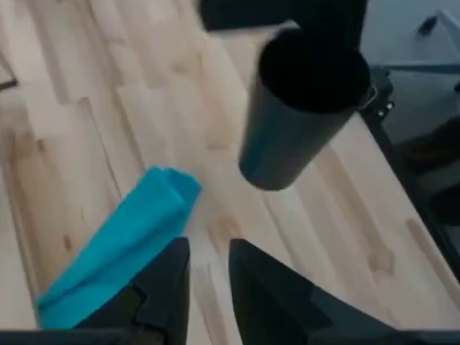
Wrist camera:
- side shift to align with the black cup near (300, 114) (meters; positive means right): 0.068
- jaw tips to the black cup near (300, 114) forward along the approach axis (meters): 0.142
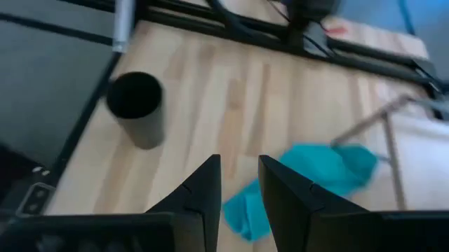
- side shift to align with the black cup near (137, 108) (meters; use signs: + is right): -0.149
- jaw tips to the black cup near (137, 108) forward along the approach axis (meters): 0.256
